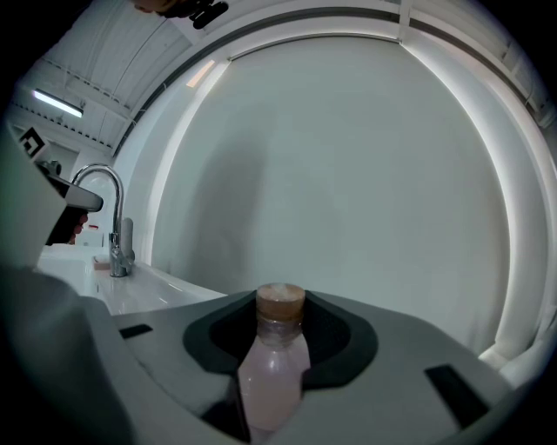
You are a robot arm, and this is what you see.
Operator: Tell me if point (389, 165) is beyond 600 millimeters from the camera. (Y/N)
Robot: N.
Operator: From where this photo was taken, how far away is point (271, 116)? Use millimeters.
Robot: 373 millimeters.
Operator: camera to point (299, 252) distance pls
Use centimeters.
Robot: 27.5 centimeters.
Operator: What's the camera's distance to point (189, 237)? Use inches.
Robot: 15.1 inches.
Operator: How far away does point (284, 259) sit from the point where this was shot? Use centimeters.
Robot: 28.2 centimeters.
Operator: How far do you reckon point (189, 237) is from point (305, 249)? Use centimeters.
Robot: 36.9 centimeters.
